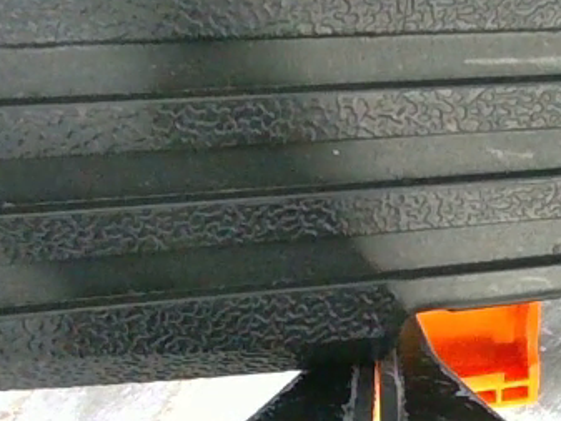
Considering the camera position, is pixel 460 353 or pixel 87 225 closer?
pixel 87 225

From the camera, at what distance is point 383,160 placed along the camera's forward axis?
0.09 metres

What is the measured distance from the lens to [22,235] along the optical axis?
9.0 centimetres

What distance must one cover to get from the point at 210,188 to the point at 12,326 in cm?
3.0

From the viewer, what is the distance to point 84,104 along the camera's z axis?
3.35 inches

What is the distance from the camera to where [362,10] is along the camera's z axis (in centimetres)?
8.4

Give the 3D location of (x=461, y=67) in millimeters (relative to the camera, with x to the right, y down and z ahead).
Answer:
(23, -18, 87)

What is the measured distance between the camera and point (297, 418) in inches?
3.33

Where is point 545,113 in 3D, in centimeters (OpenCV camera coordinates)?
(3.5, -1.3, 9.0)

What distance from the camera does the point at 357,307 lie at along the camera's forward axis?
0.10 m

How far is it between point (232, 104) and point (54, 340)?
0.124 ft

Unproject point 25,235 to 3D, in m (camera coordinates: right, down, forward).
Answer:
(-0.029, 0.003, 0.090)

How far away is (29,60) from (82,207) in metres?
0.02

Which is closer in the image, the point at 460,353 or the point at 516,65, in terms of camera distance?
the point at 516,65

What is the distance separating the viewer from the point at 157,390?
6.77 inches

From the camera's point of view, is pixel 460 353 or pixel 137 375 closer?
pixel 137 375

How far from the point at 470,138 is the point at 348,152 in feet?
0.05

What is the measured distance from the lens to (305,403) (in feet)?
0.29

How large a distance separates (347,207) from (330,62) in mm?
19

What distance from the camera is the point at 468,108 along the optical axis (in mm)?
89

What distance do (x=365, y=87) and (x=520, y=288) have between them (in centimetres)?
3.7
